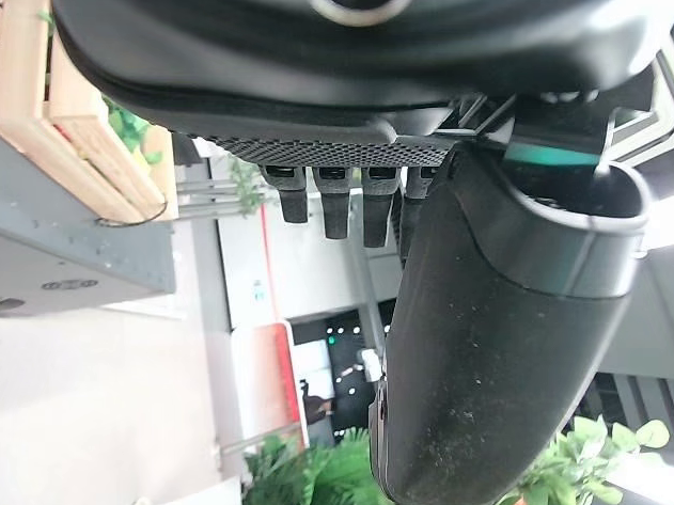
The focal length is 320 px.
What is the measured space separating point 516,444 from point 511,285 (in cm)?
4.0

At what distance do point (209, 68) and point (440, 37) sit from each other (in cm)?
3.3

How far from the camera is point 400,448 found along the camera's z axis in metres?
0.084

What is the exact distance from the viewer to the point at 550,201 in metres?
0.058

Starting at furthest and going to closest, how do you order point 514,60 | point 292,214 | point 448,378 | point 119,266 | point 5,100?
point 119,266 > point 5,100 > point 292,214 > point 448,378 > point 514,60

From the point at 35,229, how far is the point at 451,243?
0.632m

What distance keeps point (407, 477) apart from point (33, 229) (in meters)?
0.616

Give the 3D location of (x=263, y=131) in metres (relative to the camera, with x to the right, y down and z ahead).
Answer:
(-0.014, -0.023, 0.063)

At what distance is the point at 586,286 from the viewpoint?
0.166 feet

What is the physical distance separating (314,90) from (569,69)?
3.7 cm

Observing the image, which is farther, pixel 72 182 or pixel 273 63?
pixel 72 182

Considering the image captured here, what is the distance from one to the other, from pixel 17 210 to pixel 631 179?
2.087 ft

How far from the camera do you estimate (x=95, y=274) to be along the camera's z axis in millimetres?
687

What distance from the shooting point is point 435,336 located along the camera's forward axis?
0.067m

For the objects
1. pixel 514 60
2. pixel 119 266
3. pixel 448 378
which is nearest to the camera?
pixel 514 60

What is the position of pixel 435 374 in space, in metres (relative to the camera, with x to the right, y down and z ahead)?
(0.021, 0.026, 0.068)

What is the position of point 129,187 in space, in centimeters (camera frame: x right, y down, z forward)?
(-38.1, -11.9, 61.8)

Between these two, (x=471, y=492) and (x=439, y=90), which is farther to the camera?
(x=471, y=492)

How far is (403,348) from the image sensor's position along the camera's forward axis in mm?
76

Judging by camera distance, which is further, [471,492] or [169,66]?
[471,492]

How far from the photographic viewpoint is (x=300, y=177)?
131 mm

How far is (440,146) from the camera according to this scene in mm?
83

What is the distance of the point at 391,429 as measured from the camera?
0.087 meters
